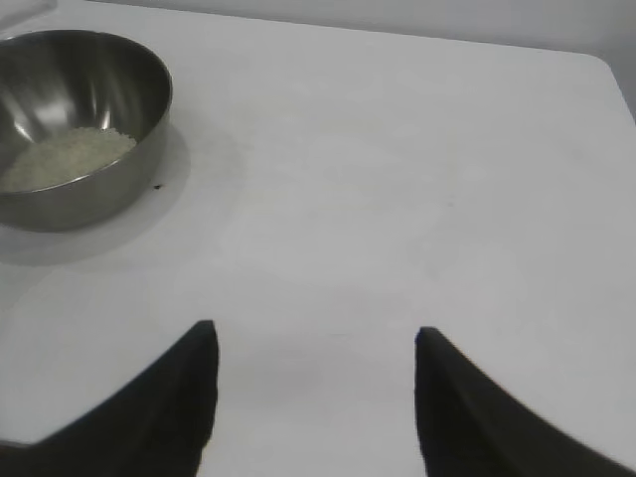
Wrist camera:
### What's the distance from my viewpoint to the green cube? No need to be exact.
Green cube not found.

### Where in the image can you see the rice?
(x=63, y=158)

